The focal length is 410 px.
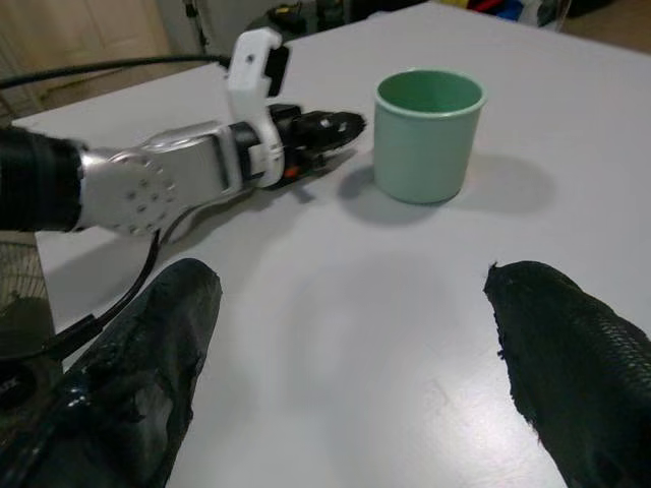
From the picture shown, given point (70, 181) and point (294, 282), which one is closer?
point (70, 181)

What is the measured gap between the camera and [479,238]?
0.325m

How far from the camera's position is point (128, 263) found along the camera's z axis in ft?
1.092

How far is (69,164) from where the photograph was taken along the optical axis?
239mm

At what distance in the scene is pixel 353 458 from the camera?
21.6cm

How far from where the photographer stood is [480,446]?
8.53 inches

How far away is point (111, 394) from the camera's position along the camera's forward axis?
60 millimetres

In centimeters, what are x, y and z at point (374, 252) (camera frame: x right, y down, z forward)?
(3.8, 0.9, 32.2)

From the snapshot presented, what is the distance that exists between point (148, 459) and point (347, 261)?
0.841ft

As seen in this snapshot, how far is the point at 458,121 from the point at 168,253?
24.9 centimetres

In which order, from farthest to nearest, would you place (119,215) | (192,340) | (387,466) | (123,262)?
1. (123,262)
2. (119,215)
3. (387,466)
4. (192,340)

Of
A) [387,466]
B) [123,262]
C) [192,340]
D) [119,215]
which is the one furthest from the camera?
[123,262]

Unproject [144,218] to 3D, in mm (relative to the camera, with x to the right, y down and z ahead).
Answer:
(-125, -16, 283)

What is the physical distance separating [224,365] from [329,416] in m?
0.073

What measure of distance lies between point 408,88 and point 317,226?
148mm

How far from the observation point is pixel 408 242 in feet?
1.075

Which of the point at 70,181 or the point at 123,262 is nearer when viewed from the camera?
the point at 70,181

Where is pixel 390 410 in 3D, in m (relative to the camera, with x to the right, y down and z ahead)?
(0.036, 0.096, 0.234)

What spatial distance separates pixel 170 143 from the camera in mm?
291

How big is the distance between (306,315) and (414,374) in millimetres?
81

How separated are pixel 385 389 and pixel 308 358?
50mm

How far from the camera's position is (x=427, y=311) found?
0.918ft
